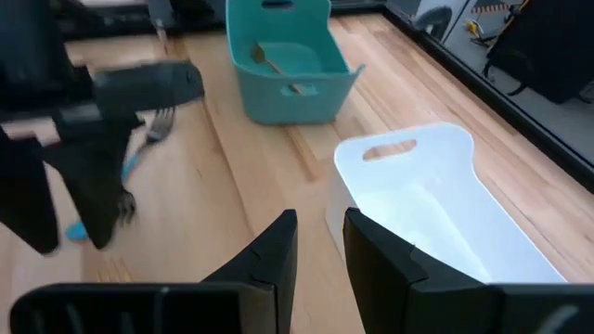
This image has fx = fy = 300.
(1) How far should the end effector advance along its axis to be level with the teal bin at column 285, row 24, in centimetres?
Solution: Roughly 40.5 centimetres
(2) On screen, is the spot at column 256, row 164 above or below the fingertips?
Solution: Above
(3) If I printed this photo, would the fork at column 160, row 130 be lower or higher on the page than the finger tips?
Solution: Higher
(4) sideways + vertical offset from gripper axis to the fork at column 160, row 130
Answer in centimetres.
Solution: 16.1 centimetres left, 2.4 centimetres down
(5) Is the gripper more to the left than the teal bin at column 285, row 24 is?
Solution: Nope
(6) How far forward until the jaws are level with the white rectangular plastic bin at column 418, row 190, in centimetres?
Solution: Roughly 19.8 centimetres
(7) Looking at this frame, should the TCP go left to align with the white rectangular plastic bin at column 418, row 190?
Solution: Nope
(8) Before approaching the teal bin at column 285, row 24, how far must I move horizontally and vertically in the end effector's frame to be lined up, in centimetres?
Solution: 2.5 centimetres left, 9.9 centimetres up
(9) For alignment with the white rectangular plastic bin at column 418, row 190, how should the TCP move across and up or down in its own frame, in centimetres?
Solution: 12.2 centimetres right, 8.0 centimetres down
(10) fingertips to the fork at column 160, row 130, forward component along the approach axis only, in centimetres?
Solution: Roughly 23.5 centimetres
